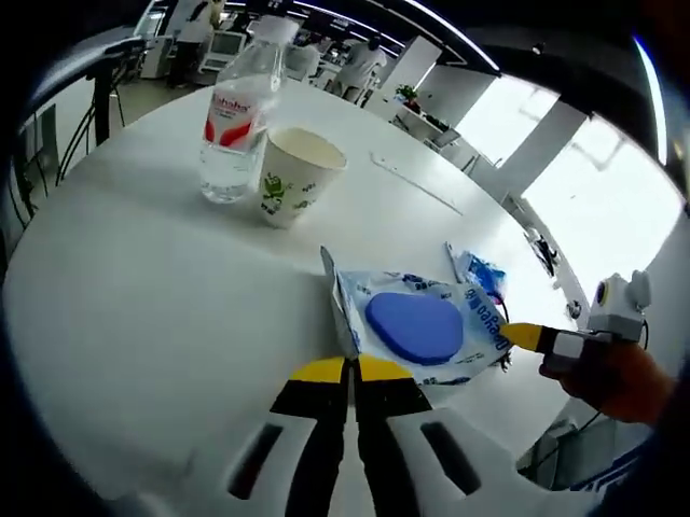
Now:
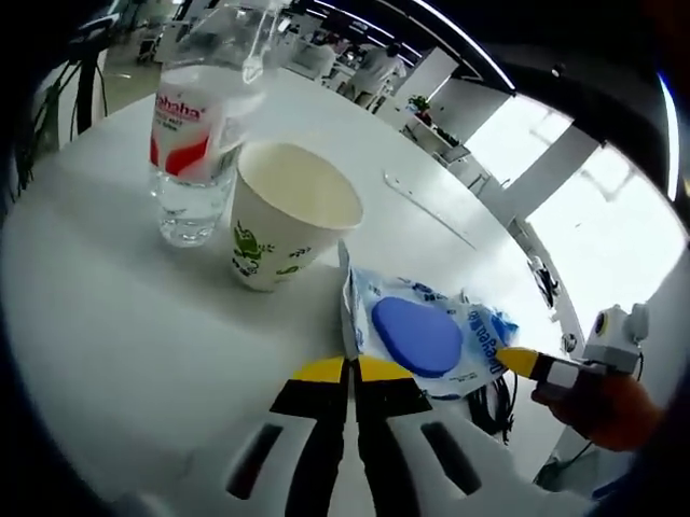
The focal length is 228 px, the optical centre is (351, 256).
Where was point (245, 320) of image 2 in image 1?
[271, 246]
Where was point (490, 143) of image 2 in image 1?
[479, 125]
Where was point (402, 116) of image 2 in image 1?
[391, 107]
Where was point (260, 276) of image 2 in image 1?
[282, 211]
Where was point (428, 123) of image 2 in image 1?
[417, 111]
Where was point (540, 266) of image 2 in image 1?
[537, 237]
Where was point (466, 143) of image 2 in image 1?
[456, 127]
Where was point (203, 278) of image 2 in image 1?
[239, 221]
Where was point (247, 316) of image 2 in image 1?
[272, 243]
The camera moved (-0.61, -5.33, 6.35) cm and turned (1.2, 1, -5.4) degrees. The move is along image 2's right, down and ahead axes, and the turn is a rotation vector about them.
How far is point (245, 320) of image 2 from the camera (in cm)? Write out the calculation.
In image 1: (271, 246)
Lens distortion: too large to triangulate
Depth ~ 13.1 cm
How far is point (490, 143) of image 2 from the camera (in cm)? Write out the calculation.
In image 1: (479, 125)
Lens distortion: too large to triangulate
Depth ~ 318.9 cm
